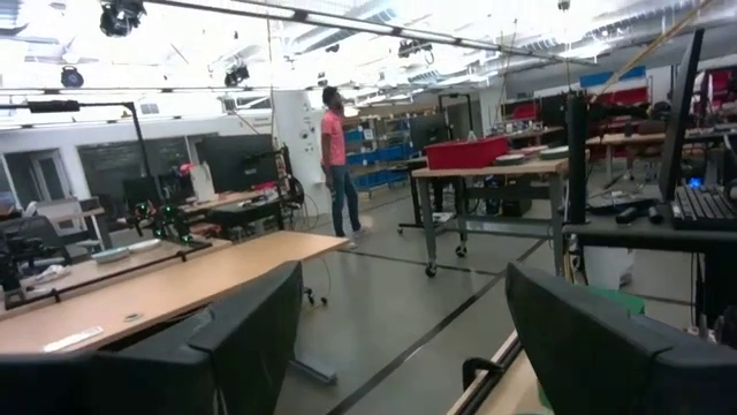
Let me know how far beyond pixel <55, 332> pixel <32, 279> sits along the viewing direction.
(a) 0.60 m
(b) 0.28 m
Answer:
a
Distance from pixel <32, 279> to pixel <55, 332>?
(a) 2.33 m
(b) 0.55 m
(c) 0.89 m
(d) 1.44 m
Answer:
c
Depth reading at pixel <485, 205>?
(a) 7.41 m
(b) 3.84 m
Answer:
b
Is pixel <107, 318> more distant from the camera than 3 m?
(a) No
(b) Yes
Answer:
a
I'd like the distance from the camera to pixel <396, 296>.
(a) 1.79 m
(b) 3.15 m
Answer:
b
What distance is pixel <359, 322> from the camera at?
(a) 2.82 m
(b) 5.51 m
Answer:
a
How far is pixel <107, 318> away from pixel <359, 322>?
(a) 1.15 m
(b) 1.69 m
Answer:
b
